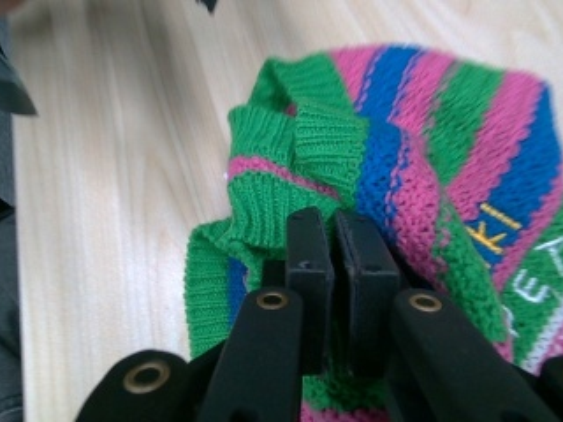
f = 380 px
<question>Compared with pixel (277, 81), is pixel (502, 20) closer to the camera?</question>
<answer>no</answer>
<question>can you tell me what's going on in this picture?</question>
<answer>a black gripper is over a colorful striped knit item lying on a pale wooden surface.</answer>
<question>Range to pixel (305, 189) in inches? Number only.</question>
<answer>4.0</answer>
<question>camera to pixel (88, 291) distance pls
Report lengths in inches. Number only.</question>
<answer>6.4</answer>
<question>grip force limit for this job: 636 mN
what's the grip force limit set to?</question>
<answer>636 mN</answer>
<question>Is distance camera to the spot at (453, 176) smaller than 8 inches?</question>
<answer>yes</answer>
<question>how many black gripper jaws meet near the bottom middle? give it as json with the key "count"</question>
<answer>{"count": 2}</answer>
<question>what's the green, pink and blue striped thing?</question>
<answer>it's a bunched-up knitted item, maybe a piece of clothing.</answer>
